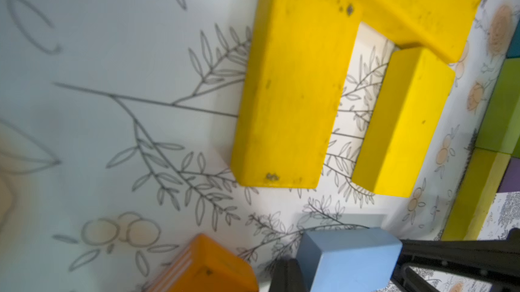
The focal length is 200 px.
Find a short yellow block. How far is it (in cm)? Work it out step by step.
Location: (487, 166)
Opposite edges: (458, 190), (491, 203)
Size in pixels = √((491 − 458)² + (203 − 190)²) = 35 px
True size ≈ 2.8 cm
Distance = focal length × true size / size in pixels = 200 × 2.8 / 35 = 16.0 cm
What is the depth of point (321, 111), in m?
0.07
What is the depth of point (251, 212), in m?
0.08
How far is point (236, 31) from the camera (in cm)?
6.2
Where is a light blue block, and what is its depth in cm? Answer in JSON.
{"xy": [346, 261], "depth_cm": 9.4}
